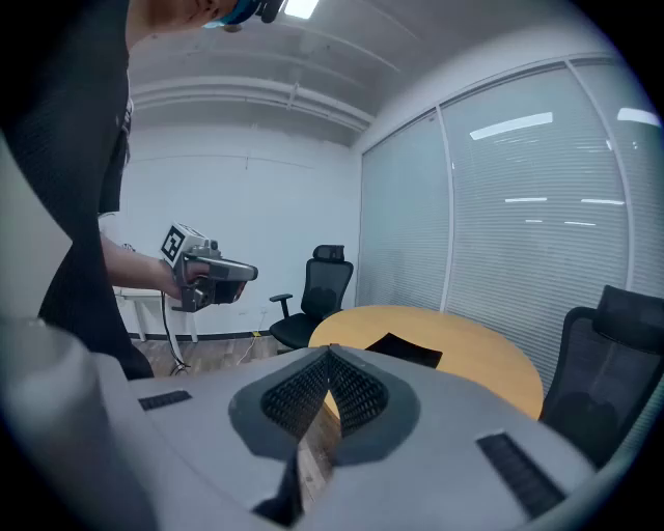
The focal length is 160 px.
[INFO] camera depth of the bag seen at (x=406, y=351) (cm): 53.2
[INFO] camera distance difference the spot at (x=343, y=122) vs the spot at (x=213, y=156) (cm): 23.7
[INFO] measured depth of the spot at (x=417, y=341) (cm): 60.7
